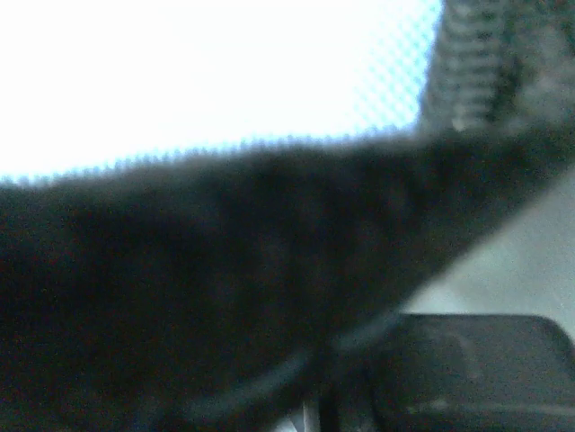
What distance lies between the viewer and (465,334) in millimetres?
33

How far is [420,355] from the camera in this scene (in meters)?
0.032

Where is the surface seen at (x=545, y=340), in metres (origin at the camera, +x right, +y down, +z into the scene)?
(0.024, 0.012, 0.033)

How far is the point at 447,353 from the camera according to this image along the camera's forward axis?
3.2 centimetres

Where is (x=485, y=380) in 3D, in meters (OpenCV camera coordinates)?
(0.017, 0.014, 0.031)

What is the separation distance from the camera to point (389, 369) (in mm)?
35

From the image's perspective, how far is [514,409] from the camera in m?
0.029

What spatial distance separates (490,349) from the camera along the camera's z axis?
3.2 cm

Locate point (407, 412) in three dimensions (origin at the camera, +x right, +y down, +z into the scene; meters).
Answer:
(0.010, 0.017, 0.031)

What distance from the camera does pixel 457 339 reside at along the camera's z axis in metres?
0.033

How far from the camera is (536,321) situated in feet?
0.114

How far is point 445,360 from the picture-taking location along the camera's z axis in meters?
0.032
